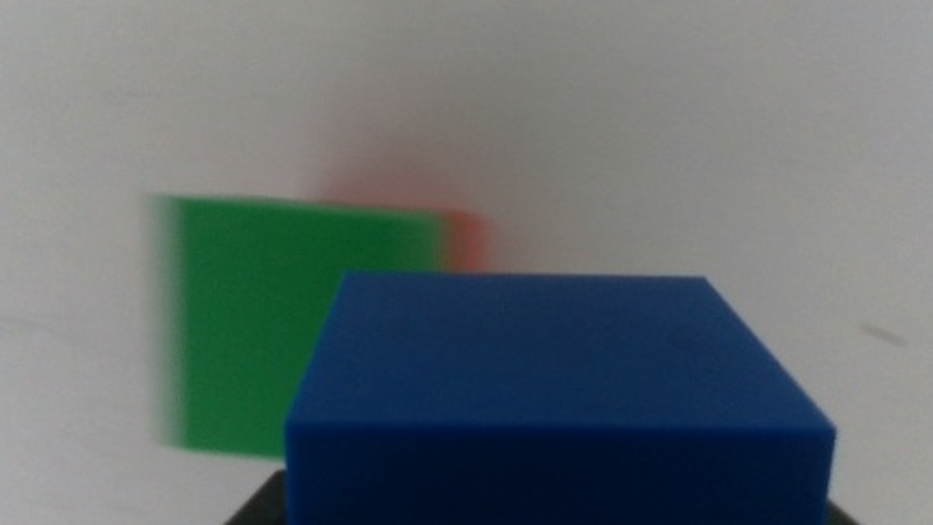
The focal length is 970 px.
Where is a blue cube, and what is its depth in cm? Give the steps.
Pixel: (558, 442)
Opposite edges: (288, 474), (828, 474)
Apparent size = 828 - 288 = 540 px
Physical size ≈ 5.5 cm
Distance = focal length · physical size / apparent size = 970 · 5.5 / 540 = 9.9 cm
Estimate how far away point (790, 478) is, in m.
0.099
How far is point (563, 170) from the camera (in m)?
0.283
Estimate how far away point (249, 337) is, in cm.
18.1
